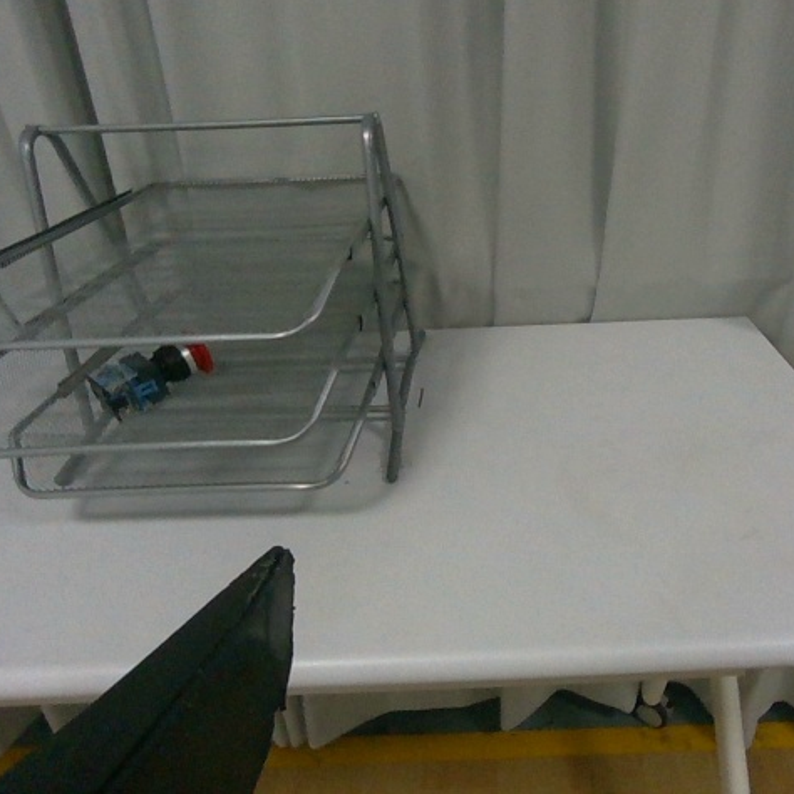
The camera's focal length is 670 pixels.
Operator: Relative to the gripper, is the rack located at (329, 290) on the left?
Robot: Yep
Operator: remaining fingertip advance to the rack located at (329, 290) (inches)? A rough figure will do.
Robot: 14 in
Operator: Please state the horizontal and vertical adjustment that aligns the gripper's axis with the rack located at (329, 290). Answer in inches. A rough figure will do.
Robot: Left by 5 in, down by 4 in
